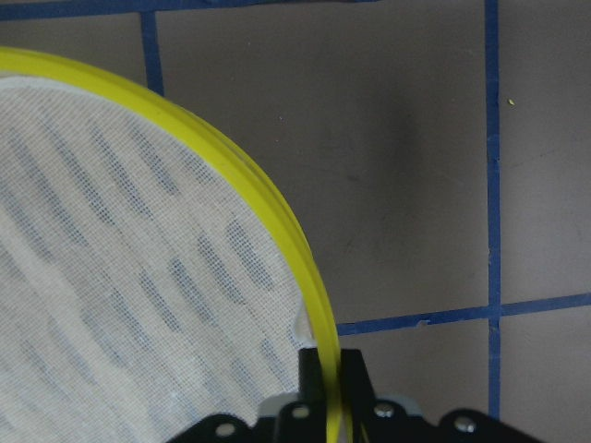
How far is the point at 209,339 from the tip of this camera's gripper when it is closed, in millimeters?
51

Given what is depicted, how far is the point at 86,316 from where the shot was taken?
175mm

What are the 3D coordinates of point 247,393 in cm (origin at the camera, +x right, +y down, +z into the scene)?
(-2.0, 6.9, 17.2)

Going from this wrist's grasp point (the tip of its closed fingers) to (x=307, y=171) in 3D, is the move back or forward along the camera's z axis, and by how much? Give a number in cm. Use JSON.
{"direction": "forward", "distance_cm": 14.1}

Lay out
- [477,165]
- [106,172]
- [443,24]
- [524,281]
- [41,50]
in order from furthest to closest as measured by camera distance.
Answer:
[524,281], [477,165], [443,24], [41,50], [106,172]

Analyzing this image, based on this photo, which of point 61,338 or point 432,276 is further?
point 432,276

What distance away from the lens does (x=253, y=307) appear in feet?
0.55

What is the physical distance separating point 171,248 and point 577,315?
1.108 feet

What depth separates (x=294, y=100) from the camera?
292 mm

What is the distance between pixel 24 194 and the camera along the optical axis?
0.16 m

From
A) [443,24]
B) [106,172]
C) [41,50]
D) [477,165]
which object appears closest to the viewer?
[106,172]

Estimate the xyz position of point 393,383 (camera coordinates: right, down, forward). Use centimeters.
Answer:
(7.7, 12.7, 33.9)

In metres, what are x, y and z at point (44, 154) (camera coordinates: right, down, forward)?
(-0.092, -0.025, 0.156)

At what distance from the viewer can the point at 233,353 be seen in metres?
0.17

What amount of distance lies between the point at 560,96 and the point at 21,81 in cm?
33.5

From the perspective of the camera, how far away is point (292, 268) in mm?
129

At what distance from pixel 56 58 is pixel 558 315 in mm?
379

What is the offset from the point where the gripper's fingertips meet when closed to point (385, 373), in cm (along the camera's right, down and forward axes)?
(5.7, 6.0, 17.6)

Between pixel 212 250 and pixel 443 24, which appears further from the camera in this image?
pixel 443 24

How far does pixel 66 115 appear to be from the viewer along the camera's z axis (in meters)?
0.15

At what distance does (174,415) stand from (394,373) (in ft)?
0.69

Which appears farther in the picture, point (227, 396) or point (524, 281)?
point (524, 281)

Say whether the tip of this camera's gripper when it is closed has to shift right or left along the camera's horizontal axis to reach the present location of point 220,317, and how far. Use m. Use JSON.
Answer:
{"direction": "left", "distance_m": 0.043}

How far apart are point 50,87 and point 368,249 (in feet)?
0.76

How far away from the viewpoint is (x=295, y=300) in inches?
6.34

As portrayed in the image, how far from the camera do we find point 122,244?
169 mm

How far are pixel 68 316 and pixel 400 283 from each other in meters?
0.23
